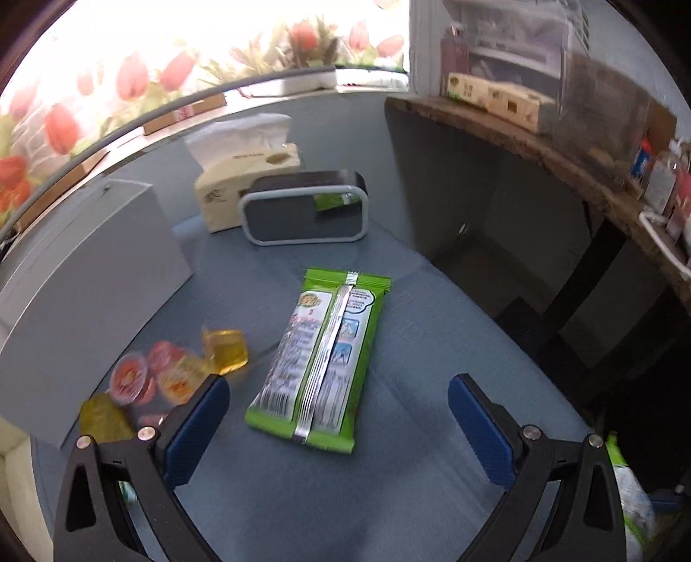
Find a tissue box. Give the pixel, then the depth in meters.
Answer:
(246,181), 0.280 meters

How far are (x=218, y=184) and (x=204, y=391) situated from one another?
271 mm

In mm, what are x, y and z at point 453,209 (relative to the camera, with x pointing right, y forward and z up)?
(440, 936, 352)

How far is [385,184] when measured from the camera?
26.59 inches

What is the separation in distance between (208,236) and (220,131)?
5.60 inches

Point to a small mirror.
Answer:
[304, 212]

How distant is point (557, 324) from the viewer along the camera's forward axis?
62.0 cm

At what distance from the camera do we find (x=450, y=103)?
0.450 metres

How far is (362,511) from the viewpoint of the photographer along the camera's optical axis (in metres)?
0.132

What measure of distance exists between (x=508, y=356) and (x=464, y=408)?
0.147m

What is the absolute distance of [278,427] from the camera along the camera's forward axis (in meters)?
0.159

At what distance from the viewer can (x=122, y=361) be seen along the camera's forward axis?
0.563ft

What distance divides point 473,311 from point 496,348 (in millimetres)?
43

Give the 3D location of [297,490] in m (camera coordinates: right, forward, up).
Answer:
(-0.029, 0.142, -0.128)

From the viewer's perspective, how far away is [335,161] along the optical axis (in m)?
0.546

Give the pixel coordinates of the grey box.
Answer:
(86, 268)

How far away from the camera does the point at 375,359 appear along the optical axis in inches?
8.01

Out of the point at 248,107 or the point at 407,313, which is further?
the point at 248,107

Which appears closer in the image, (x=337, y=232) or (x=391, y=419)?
(x=391, y=419)

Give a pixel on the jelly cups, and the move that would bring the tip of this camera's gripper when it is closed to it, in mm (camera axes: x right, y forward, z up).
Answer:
(172, 376), offset (-122, 28, -21)

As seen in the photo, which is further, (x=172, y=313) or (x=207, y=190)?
(x=207, y=190)
